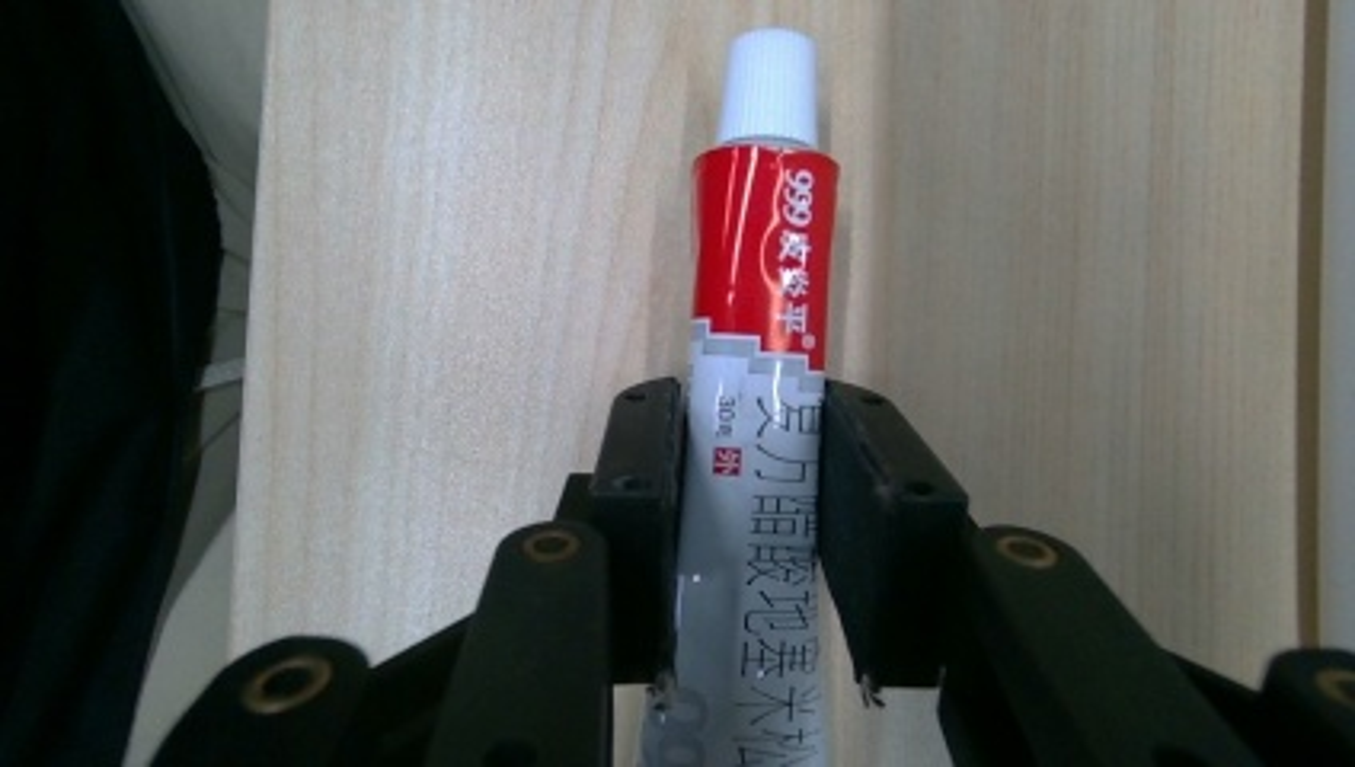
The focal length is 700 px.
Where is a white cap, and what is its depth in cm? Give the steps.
Location: (768, 75)
Edges: (727, 87), (813, 87)
Apparent span = 813 - 727 = 86 px
True span ≈ 1.0 cm
Depth = focal length · true span / apparent span = 700 · 1.0 / 86 = 8.1 cm
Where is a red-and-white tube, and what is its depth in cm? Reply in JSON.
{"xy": [739, 717], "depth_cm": 7.9}
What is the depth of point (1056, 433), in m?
0.112
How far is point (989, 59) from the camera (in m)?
0.114
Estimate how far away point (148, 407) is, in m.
0.183
